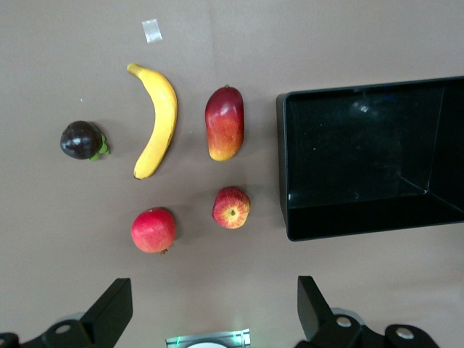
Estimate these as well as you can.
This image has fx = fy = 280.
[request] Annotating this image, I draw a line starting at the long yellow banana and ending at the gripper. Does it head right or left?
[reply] right
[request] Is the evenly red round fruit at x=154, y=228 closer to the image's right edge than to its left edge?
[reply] no
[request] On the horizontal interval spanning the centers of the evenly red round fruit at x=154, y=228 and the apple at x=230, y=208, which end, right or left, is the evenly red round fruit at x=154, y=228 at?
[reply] left
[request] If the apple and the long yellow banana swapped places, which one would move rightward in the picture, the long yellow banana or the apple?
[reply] the long yellow banana
